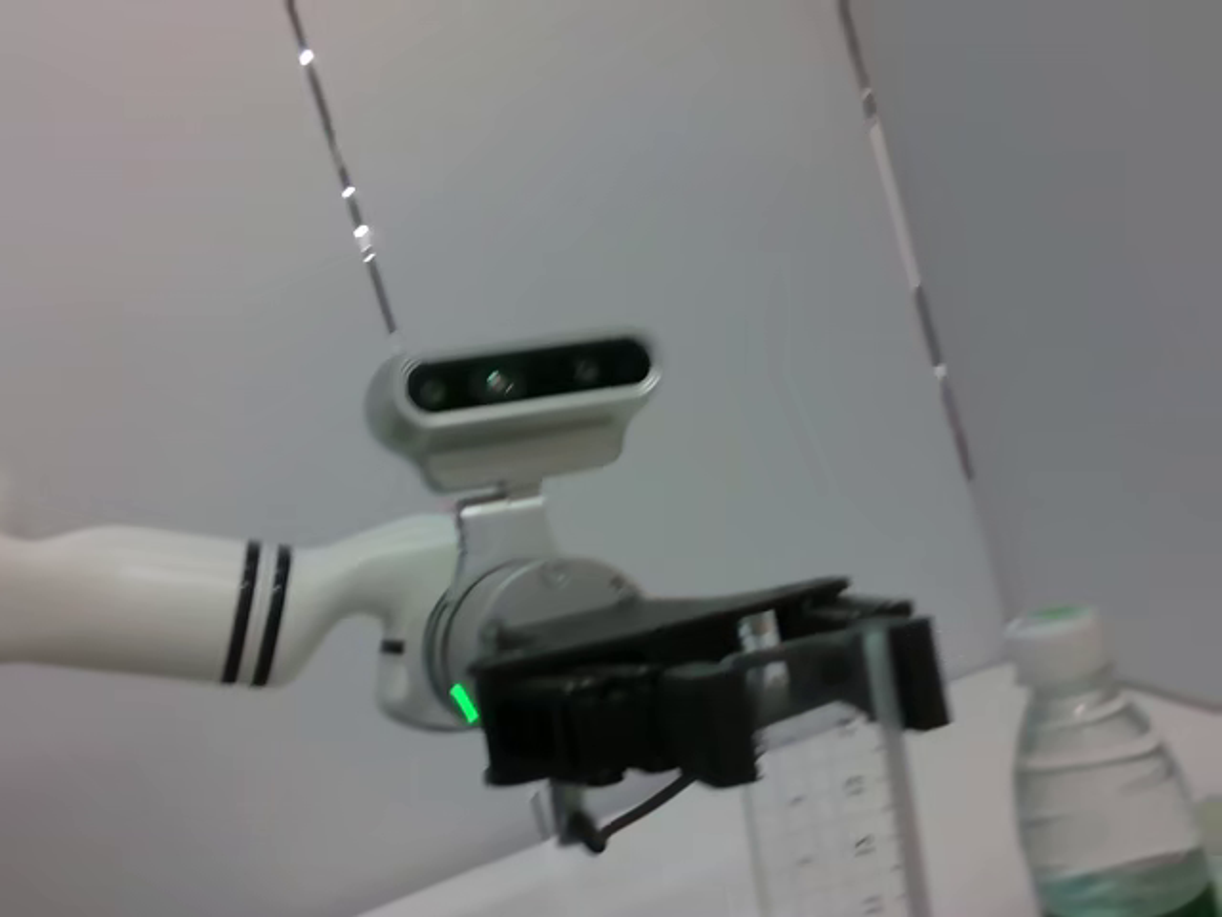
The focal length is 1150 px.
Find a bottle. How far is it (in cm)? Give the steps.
Location: (1089, 767)
Edges: (1016, 792), (1171, 753)
Apparent size = √((1171 - 1016)² + (792 - 753)²) = 160 px
Actual size ≈ 5.4 cm
Distance from the camera = focal length · actual size / apparent size = 1150 · 5.4 / 160 = 38.8 cm
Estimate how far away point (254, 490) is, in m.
0.823
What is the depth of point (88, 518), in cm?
79.8
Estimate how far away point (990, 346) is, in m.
0.850
